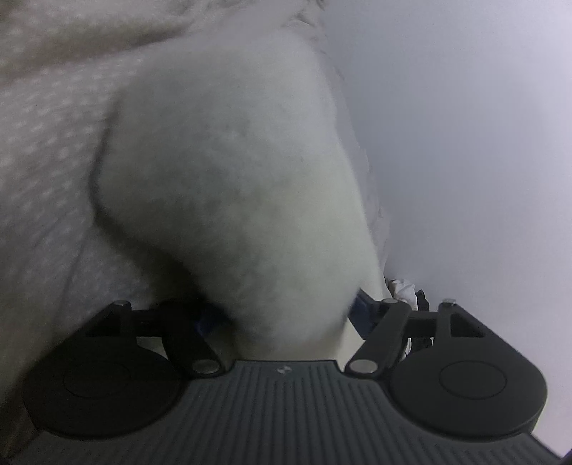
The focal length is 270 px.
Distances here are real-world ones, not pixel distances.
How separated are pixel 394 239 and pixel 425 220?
187 mm

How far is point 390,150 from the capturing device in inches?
44.11

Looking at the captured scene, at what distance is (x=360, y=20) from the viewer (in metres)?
0.937

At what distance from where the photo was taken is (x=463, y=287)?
1203 millimetres

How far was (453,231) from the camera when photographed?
44.76 inches

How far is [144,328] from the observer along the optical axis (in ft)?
0.270

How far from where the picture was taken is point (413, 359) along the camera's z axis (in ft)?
0.200

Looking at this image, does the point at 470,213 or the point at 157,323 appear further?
the point at 470,213

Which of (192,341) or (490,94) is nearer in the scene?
(192,341)

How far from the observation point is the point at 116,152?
0.291 ft

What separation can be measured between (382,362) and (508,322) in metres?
1.794

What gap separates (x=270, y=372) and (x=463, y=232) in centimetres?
136.9

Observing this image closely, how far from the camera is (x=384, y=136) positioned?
1.107 meters

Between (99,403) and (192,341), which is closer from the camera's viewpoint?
(99,403)

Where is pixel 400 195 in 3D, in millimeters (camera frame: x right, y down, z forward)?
(526, -165, 1175)

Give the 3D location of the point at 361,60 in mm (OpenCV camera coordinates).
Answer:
(336, -782, 1013)

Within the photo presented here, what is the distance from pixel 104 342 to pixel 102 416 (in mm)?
31
